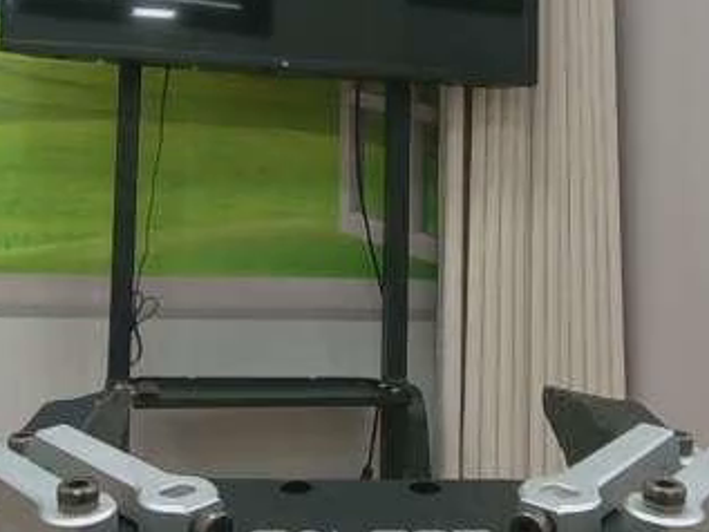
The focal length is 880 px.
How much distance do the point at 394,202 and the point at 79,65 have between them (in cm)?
67.2

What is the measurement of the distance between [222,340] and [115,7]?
67.9 centimetres

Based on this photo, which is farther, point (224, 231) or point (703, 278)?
point (224, 231)

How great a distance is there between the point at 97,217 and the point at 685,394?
1.15 m

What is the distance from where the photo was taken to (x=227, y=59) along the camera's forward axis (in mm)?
1476

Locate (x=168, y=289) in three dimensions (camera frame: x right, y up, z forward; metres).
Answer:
(-0.368, -0.045, 1.717)

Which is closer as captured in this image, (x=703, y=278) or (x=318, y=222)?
(x=703, y=278)

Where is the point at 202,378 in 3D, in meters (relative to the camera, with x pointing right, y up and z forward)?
(-0.294, -0.215, 1.685)

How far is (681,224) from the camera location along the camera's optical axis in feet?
5.41

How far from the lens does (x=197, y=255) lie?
1.73 meters

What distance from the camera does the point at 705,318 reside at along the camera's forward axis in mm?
1600

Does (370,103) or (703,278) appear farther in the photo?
(370,103)

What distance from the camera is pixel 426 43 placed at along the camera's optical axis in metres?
1.58

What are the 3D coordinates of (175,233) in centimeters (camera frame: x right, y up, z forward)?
(-35.6, 6.5, 171.5)

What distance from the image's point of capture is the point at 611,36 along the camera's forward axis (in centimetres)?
175.9

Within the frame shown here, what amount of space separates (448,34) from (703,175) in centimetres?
51.7

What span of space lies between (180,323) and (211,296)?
0.08 meters

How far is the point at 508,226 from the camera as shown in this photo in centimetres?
172.5

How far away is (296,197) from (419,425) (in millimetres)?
514

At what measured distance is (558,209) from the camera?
1744 millimetres

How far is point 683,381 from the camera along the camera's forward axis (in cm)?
165.7
